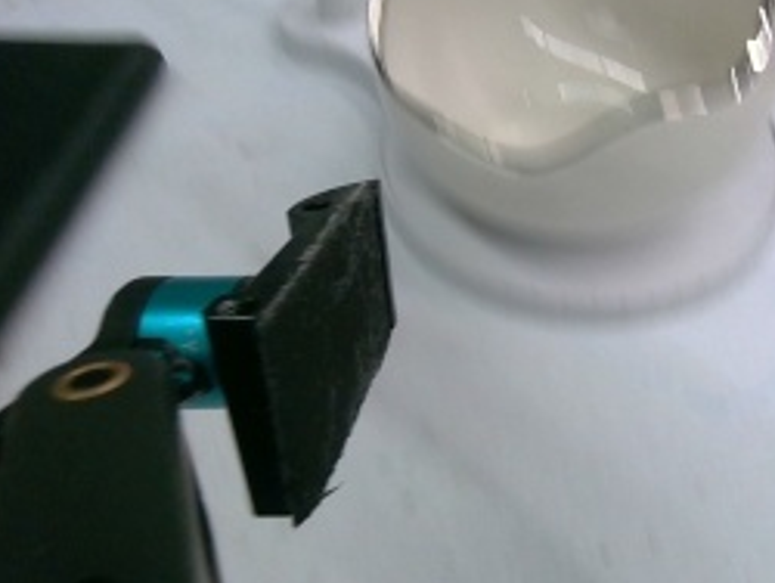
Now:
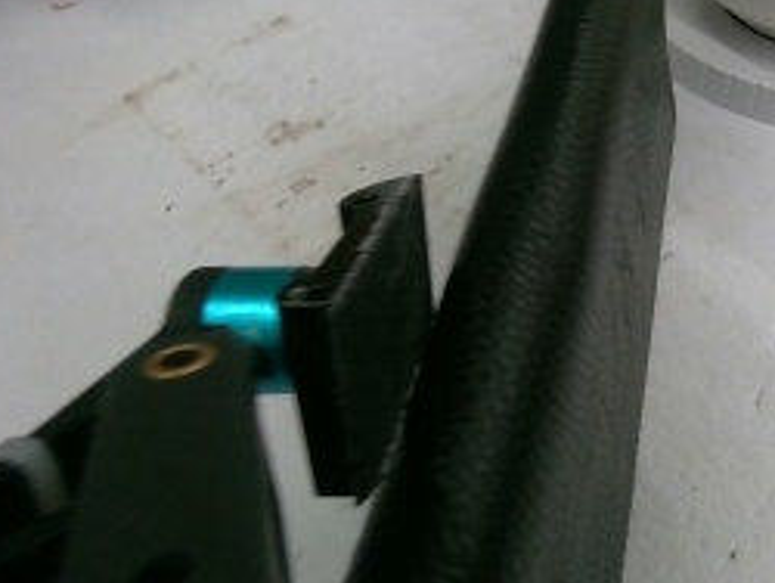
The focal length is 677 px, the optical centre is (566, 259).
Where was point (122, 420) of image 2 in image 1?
on the gripper
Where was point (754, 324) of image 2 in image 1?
[500, 582]
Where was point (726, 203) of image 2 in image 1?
[476, 425]
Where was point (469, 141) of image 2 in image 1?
hidden
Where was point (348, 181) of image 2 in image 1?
hidden
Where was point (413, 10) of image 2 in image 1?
[135, 188]
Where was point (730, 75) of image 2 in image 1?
[478, 271]
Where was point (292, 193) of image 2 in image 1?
out of view
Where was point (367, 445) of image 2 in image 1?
on the gripper
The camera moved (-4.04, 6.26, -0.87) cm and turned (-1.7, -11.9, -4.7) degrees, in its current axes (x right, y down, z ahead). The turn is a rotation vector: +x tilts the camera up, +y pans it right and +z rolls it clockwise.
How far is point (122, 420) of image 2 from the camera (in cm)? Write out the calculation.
Match in image 1: it moves with the camera, so can't triangulate
Depth ≈ 6.2 cm
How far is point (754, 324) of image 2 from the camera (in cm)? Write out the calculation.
Match in image 1: (500, 582)
Lens distortion: small
Without the rotation = (500, 582) rotated by (1.7, 11.9, 4.7) degrees = (616, 556)
Parallax in y = 556 - 324 = 232 px
Pixels from centre = 556 - 259 = 297 px
Depth = (focal length * move down - pixels from centre * move ahead) / parallax = (677 * 6.26 - 297 * (-0.87)) / 232 = (4238.02 - (-258.39)) / 232 = 4496.41 / 232 = 19.4 cm
